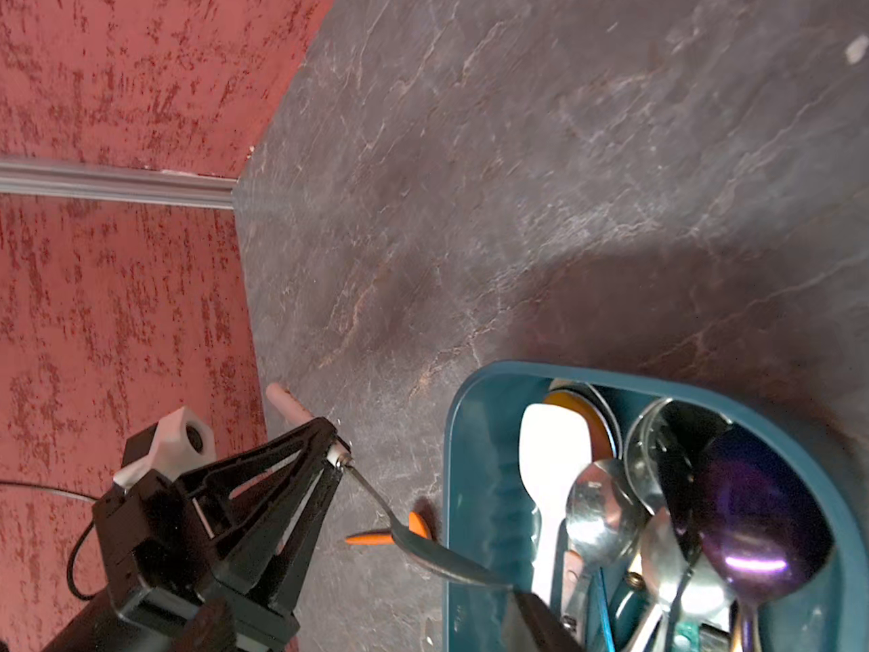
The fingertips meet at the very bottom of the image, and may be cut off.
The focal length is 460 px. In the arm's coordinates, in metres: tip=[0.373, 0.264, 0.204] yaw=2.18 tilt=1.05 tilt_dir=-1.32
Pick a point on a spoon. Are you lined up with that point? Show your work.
Spoon: pixel (758, 522)
Going straight down, the gripper lands at: (707, 475)
Offset right in the picture ≈ 0.017 m
Offset up in the picture ≈ -0.008 m
Picture right, in the arm's axes = (cos(yaw), sin(yaw)) = (cos(2.18), sin(2.18)) = (-0.572, 0.820)
Picture up, in the arm's axes = (-sin(yaw), cos(yaw)) = (-0.820, -0.572)
Move = offset right × picture right + offset up × picture up = 0.017 × (-0.572, 0.820) + (-0.008) × (-0.820, -0.572) = (-0.003, 0.019) m
New position = tip + move = (0.373, 0.264) + (-0.003, 0.019) = (0.370, 0.283) m
Distance to move = √((-0.003)² + 0.019²) = 0.019 m
Lined up (within 0.02 m)? 0.019 < 0.02, so yes
